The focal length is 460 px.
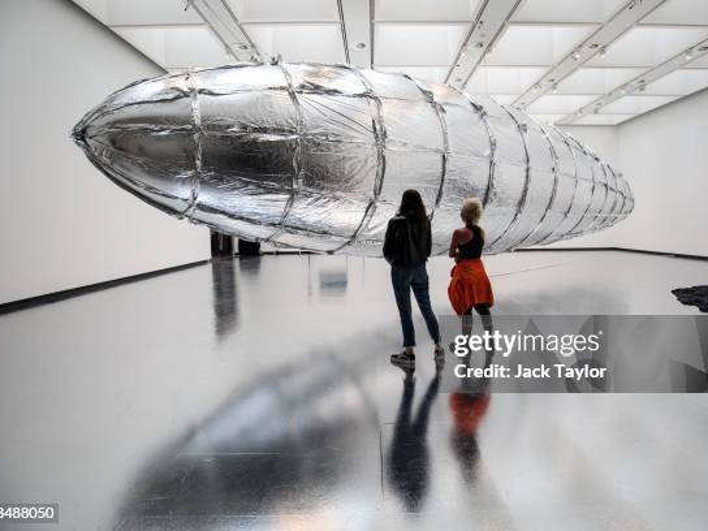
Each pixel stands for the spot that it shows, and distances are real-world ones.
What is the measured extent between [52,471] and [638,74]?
13943 mm

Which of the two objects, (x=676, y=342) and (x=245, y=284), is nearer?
(x=676, y=342)

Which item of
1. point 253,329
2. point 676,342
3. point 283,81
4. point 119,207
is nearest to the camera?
point 283,81

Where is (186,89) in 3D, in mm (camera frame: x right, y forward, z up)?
(-1109, 3080, 1171)

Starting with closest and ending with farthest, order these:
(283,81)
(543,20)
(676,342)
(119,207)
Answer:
(283,81) → (676,342) → (543,20) → (119,207)

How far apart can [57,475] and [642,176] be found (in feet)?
63.1

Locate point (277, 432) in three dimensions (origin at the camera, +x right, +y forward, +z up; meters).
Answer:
(-0.45, 2.72, -0.98)

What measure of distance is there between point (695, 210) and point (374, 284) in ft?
37.5

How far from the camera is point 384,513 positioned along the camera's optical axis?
76.3 inches

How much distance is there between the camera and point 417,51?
10.00m

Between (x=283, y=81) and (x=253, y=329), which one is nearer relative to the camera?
(x=283, y=81)

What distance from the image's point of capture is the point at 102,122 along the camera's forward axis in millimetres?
2964

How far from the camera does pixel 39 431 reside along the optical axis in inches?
109

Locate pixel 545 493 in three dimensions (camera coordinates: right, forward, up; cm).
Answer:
(87, 204, -103)

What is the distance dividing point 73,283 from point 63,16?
457 cm

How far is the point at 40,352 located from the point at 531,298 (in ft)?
20.9

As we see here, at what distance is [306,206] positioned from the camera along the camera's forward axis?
3.39 m

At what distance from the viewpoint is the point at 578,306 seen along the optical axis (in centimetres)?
635

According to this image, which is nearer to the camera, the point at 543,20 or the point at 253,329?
the point at 253,329

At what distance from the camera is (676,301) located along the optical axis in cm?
664

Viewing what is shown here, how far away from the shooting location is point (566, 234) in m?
6.54

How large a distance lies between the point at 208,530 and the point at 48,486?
0.93 metres

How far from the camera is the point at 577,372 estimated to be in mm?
3631
